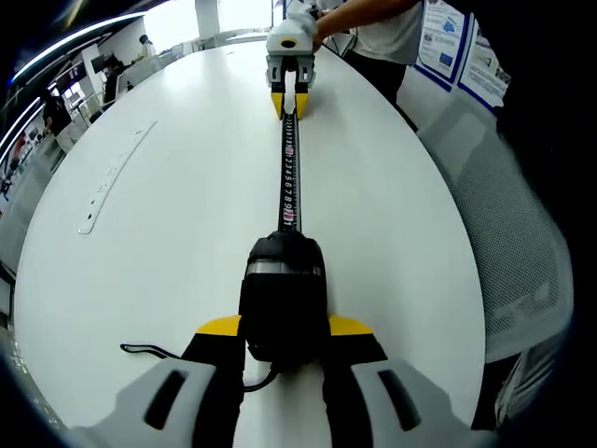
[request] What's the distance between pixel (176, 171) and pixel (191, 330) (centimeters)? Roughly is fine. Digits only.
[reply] 21
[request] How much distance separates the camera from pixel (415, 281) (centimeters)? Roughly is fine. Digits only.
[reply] 17
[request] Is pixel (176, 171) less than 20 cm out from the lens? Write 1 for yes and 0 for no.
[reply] 0
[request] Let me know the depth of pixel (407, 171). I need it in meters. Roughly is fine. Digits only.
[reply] 0.25
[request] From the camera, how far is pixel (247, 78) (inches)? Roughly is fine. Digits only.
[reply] 18
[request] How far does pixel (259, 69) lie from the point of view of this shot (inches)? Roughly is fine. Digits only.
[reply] 20
